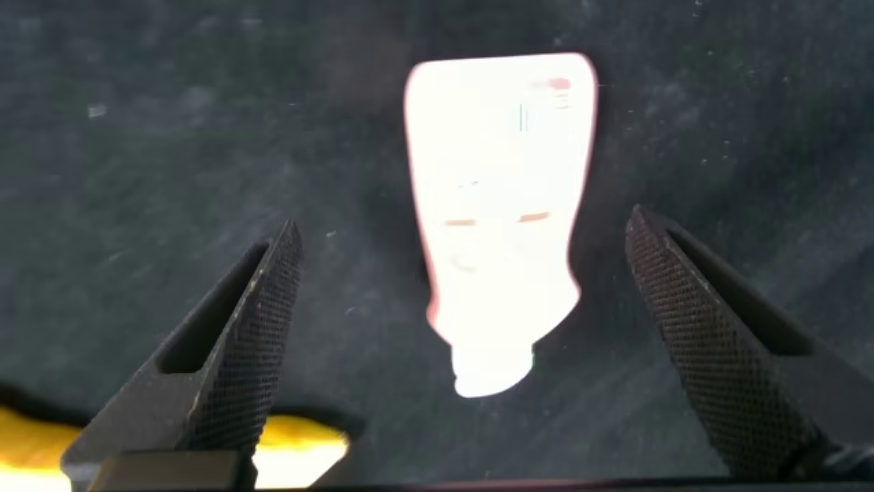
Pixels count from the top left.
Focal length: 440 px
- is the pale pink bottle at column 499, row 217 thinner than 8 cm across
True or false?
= true
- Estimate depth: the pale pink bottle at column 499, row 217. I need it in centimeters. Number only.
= 13.0
